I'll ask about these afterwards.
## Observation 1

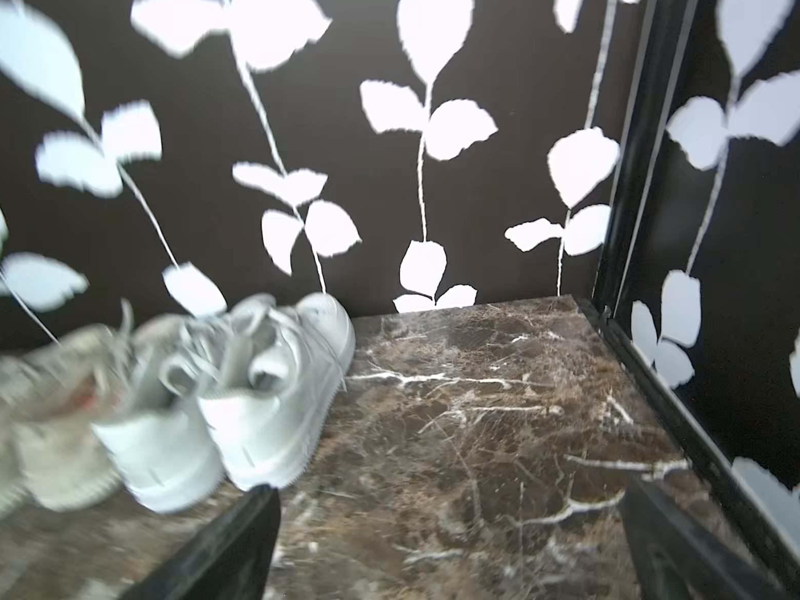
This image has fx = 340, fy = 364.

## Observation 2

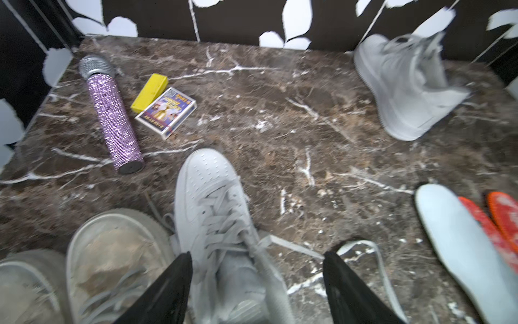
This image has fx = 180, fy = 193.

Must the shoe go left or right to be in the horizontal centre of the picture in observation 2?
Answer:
left
